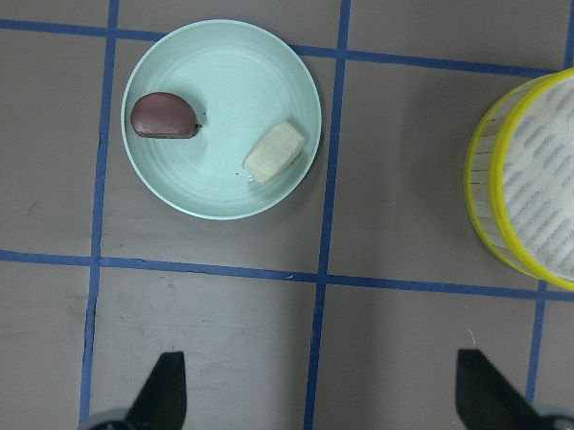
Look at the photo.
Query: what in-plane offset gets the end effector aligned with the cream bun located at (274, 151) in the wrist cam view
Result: left: 2.1 centimeters and up: 7.7 centimeters
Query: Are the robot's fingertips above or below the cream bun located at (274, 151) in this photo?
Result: below
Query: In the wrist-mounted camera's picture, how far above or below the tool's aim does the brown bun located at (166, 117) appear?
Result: up: 11.0 centimeters
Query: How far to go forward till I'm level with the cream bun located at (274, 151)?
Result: 27.3 centimeters
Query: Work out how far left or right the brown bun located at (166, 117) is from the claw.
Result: left: 12.5 centimeters
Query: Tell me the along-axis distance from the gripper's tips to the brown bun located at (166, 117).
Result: 27.9 centimeters
